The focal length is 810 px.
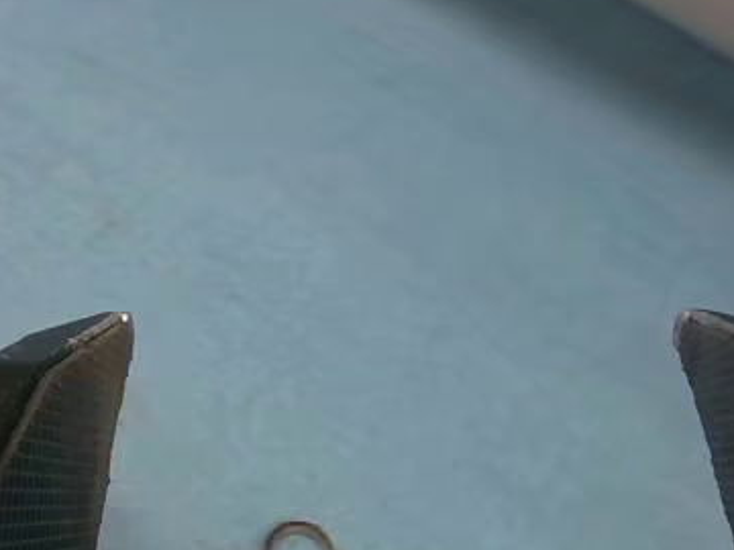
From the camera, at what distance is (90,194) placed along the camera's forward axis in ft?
0.89

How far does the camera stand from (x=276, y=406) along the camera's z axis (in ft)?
0.82

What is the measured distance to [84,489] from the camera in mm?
86

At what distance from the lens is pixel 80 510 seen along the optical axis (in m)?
0.09

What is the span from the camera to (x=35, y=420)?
7.3cm

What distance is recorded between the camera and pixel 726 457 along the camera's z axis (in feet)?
0.32

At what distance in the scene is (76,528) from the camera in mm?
83

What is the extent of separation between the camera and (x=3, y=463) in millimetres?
67
